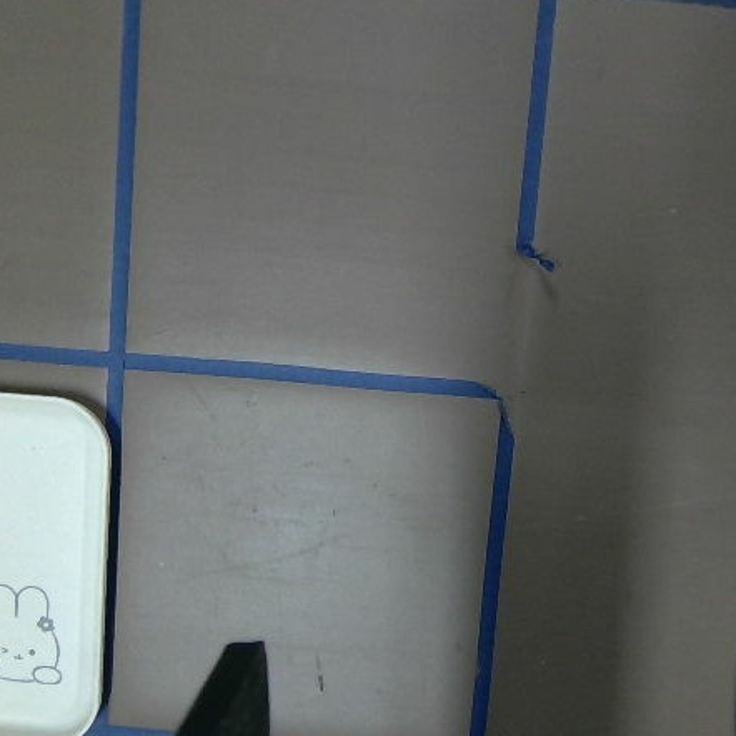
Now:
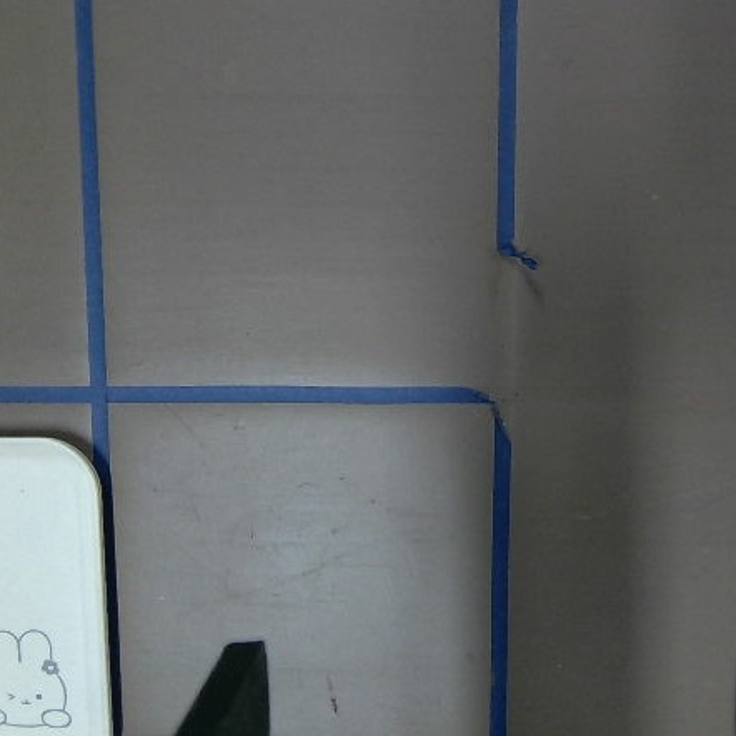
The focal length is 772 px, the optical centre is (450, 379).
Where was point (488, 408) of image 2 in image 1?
[495, 404]
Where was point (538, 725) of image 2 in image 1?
[519, 717]
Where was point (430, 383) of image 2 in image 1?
[440, 375]
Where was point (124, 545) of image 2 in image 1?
[128, 509]
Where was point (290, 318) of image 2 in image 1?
[309, 301]
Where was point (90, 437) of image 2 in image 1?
[105, 401]
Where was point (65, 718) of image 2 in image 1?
[56, 676]
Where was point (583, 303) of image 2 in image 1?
[596, 309]
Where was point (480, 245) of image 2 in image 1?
[500, 244]
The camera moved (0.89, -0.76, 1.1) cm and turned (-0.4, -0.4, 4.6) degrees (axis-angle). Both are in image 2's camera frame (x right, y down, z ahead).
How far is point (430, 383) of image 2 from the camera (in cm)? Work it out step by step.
In image 1: (440, 375)
Lens distortion: small
Corrected for the turn = (440, 375) rotated by (0.4, 0.4, -4.6) degrees = (445, 370)
Parallax in x = 445 - 430 = 15 px
Pixels from centre = 445 - 450 = -5 px
Depth = (focal length · move right - pixels from centre · move ahead) / parallax = (772 · 0.89 - (-5) · 1.1) / 15 = (687.08 - (-5.5)) / 15 = 692.58 / 15 = 46.2 cm
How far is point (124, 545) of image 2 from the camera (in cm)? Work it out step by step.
In image 1: (128, 509)
Lens distortion: small
Corrected for the turn = (128, 509) rotated by (0.4, 0.4, -4.6) degrees = (146, 528)
Parallax in x = 146 - 124 = 22 px
Pixels from centre = 146 - 450 = -304 px
Depth = (focal length · move right - pixels from centre · move ahead) / parallax = (772 · 0.89 - (-304) · 1.1) / 22 = (687.08 - (-334.4)) / 22 = 1021.48 / 22 = 46.4 cm
